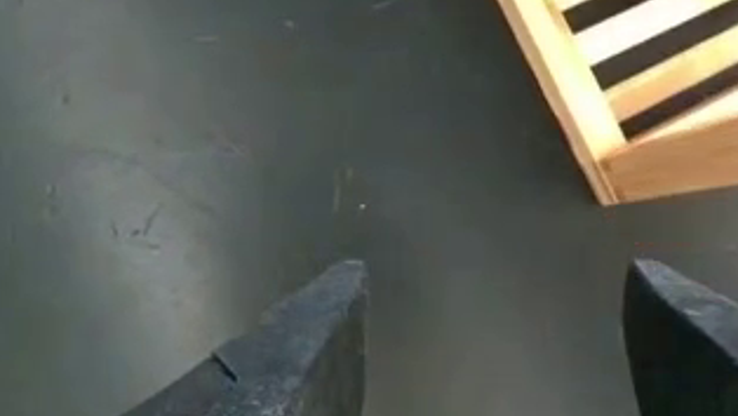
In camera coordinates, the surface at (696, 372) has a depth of 82 millimeters.
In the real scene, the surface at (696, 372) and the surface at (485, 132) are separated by 241 millimeters, point to point.
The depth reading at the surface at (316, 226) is 310 millimeters.
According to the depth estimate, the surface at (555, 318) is 314 millimeters from the camera.
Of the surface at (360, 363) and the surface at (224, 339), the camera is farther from the surface at (224, 339).
